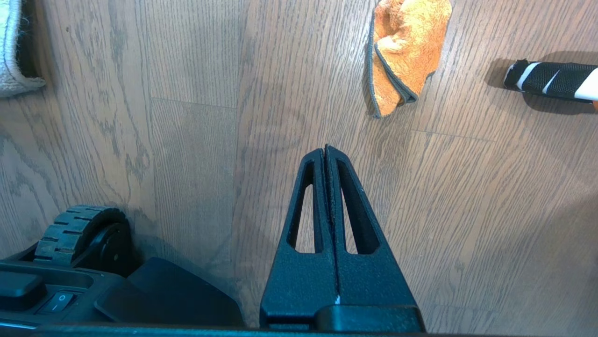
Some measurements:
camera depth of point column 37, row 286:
12 inches
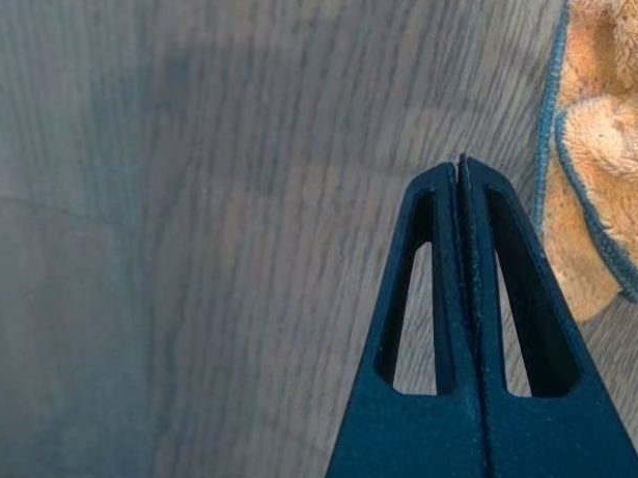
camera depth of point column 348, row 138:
11 inches
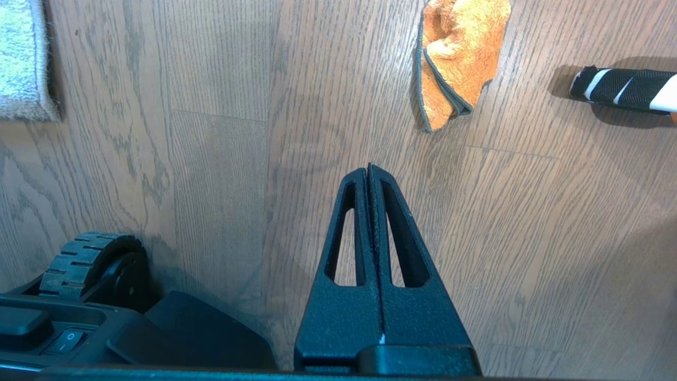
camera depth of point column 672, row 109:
12 inches
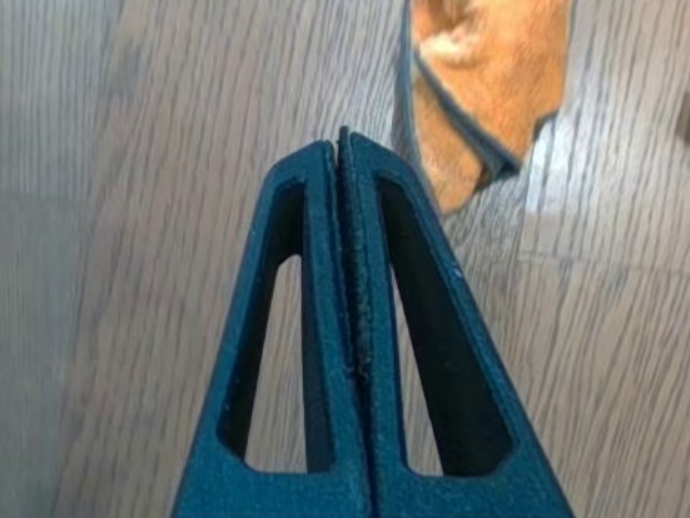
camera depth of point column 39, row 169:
21 inches
